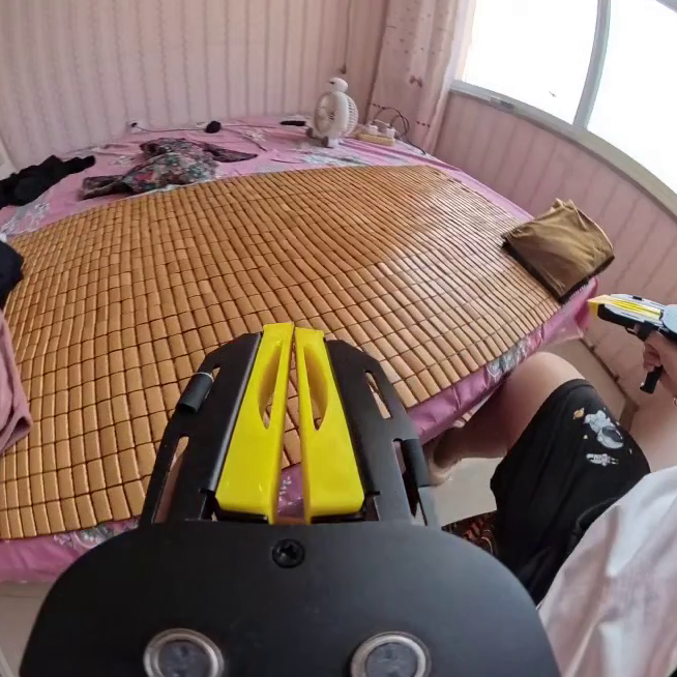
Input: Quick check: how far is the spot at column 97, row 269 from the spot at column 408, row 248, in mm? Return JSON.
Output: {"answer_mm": 730}
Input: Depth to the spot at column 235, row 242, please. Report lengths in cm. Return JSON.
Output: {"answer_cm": 60.8}
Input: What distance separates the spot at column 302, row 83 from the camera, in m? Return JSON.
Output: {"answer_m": 1.624}
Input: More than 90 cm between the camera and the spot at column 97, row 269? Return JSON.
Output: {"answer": false}
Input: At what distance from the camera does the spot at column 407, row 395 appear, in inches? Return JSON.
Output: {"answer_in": 16.8}
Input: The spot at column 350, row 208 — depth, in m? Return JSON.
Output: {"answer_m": 0.796}
